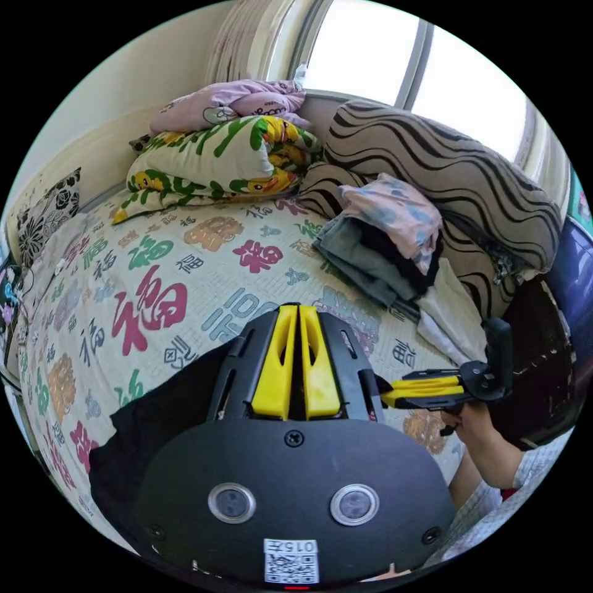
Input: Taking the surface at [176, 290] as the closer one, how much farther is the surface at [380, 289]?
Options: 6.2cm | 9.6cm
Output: 6.2cm
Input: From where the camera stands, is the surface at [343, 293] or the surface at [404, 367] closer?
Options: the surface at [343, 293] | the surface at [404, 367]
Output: the surface at [404, 367]
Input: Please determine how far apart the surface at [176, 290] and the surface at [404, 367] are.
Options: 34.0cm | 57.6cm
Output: 57.6cm
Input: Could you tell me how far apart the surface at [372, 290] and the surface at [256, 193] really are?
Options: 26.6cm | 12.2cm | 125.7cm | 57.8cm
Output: 57.8cm
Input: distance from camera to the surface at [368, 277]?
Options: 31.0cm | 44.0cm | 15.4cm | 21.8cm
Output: 44.0cm
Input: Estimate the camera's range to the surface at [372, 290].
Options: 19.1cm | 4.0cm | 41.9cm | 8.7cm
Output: 41.9cm
